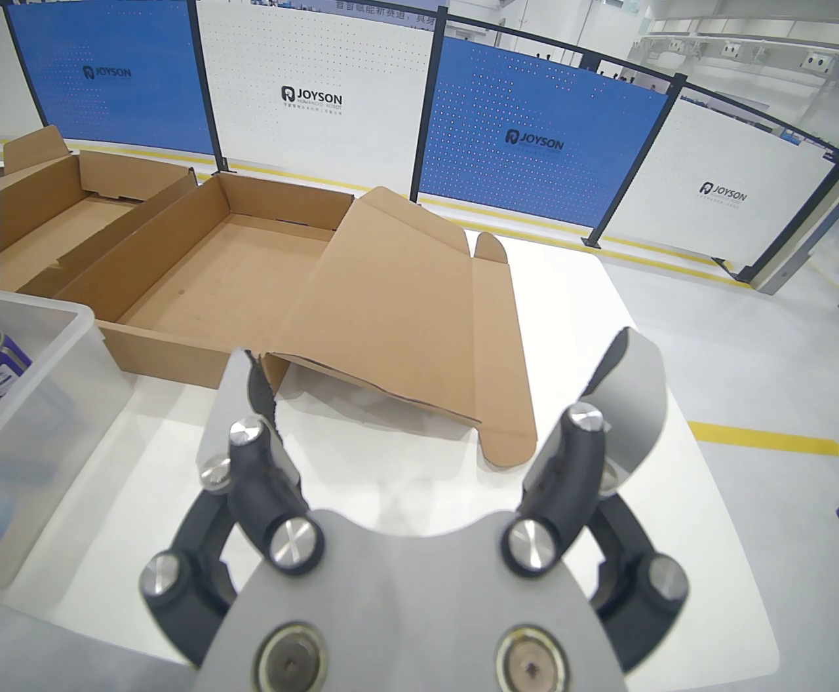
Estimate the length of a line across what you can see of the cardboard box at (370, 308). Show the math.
True size ≈ 48.1 cm
Edges: (119, 244), (521, 347)
Size in the image = √((521 − 119)² + (347 − 244)²) = 415 px
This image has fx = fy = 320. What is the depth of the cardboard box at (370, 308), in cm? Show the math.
Distance = focal length × true size ÷ size in the image = 320 × 48.1 ÷ 415 = 37.1 cm
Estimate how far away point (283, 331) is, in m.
0.274
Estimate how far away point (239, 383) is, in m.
0.100
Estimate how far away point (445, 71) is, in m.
1.848
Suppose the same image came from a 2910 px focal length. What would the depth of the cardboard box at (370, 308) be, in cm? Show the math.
Distance = focal length × true size ÷ size in the image = 2910 × 48.1 ÷ 415 = 337.3 cm
